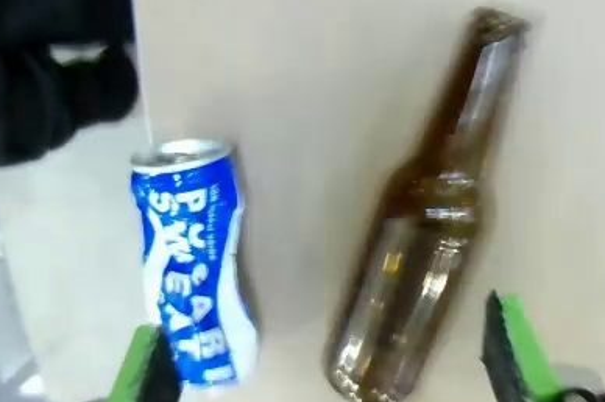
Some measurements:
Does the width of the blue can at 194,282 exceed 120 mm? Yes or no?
No.

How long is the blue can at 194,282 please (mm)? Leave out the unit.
133

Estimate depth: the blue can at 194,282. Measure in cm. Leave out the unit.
27.8

